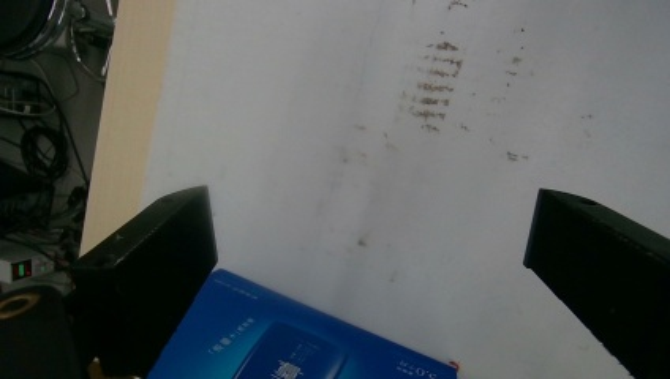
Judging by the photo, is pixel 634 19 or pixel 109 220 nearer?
pixel 634 19

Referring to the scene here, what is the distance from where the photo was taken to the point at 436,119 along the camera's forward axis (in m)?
0.285

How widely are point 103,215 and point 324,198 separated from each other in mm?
275

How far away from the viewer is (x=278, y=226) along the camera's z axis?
332 mm

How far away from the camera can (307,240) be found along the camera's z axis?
32.5 centimetres

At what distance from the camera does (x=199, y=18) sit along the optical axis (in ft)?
1.093

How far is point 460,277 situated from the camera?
292 millimetres

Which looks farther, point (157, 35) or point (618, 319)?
point (157, 35)

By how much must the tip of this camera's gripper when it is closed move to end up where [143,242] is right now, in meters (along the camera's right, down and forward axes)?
(-0.047, 0.003, -0.047)

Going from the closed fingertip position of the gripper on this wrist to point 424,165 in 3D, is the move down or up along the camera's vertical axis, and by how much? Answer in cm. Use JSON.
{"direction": "up", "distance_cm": 2.8}

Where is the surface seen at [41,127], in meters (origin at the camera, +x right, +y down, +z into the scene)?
(-1.097, -0.234, 1.271)

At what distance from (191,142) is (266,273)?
0.153m

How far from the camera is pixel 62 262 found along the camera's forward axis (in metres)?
1.307

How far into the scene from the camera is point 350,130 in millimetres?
304

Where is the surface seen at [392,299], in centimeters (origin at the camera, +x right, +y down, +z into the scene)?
(5.2, 9.9, 30.9)

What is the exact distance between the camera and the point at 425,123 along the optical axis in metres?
0.287

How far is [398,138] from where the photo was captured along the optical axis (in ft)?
0.965

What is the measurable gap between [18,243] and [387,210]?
1.568 meters

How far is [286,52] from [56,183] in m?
1.432

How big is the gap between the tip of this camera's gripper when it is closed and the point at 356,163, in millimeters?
195

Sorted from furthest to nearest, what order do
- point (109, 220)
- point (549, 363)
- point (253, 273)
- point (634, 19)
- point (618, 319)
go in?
point (109, 220) > point (253, 273) > point (549, 363) > point (634, 19) > point (618, 319)

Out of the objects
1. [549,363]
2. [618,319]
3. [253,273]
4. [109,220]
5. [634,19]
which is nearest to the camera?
[618,319]

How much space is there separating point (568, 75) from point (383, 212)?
0.177 metres

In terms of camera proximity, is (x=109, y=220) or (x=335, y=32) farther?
(x=109, y=220)

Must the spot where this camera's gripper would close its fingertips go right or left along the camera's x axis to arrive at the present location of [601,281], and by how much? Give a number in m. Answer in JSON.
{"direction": "right", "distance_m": 0.046}

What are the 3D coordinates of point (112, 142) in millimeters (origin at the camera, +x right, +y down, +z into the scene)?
(-248, -52, 380)

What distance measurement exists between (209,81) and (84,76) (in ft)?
3.978
